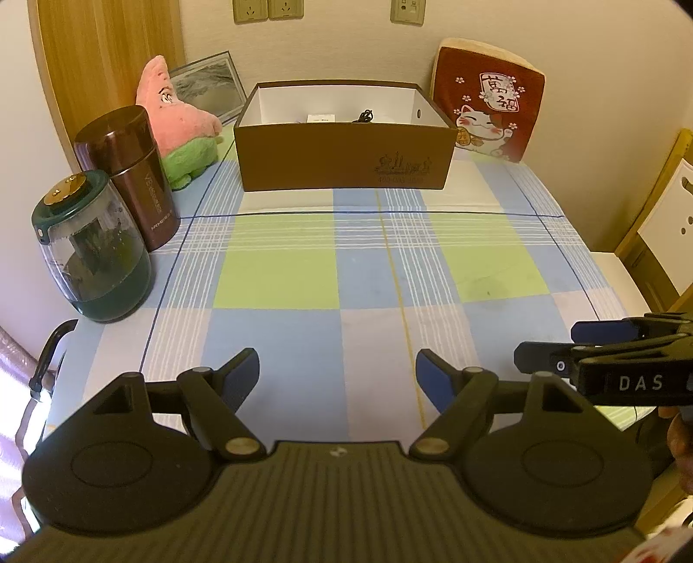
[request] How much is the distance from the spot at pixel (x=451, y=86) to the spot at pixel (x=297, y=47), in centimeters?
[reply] About 38.7 centimeters
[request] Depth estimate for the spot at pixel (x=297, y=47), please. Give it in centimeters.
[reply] About 64.4 centimeters
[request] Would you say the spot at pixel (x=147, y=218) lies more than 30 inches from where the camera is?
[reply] No
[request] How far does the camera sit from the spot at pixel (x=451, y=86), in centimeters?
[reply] About 54.3 centimeters
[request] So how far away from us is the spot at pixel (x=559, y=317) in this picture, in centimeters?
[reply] About 35.1 centimeters
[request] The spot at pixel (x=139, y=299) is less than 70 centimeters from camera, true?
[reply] Yes
